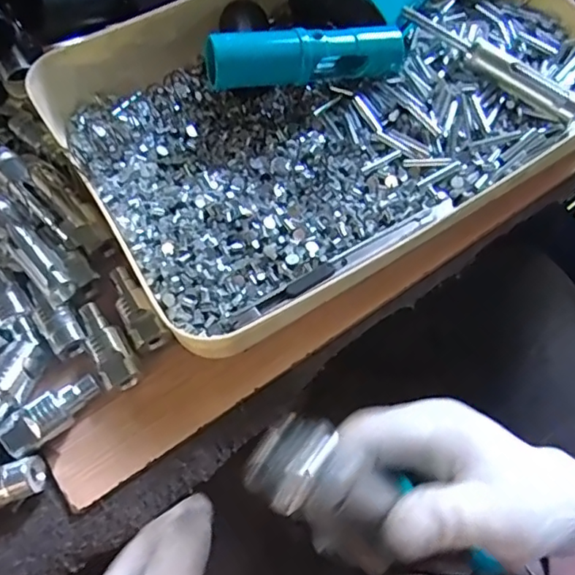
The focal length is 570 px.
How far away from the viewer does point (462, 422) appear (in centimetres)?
26.4

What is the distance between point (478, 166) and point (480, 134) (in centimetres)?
2.4

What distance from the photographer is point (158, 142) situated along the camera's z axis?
1.213 feet

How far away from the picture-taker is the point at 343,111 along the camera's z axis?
35.9 cm

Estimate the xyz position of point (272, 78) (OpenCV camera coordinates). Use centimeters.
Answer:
(-0.9, -12.4, 33.9)

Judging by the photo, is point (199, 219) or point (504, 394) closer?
point (199, 219)

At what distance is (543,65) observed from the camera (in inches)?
14.65

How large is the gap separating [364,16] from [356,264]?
0.18m

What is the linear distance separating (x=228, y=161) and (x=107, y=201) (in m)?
0.08

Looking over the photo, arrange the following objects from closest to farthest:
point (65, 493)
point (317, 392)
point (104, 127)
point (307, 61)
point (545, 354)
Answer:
point (65, 493) < point (307, 61) < point (104, 127) < point (545, 354) < point (317, 392)

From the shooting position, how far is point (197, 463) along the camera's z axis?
11.94 inches

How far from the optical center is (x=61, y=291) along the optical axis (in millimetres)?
310

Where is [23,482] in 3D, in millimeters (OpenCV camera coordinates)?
(-128, 94, 275)

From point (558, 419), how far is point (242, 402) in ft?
1.02

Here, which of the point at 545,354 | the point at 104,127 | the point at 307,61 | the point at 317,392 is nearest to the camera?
the point at 307,61

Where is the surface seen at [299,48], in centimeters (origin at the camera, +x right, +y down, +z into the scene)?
(0.7, -13.8, 32.9)

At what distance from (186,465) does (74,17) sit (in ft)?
0.90

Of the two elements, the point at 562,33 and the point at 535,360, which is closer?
the point at 562,33

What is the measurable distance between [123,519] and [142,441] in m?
0.04

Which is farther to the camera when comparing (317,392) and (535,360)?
(317,392)

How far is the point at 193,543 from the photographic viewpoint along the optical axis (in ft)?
0.64

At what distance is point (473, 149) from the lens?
0.34 metres

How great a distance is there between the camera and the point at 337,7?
0.36 metres
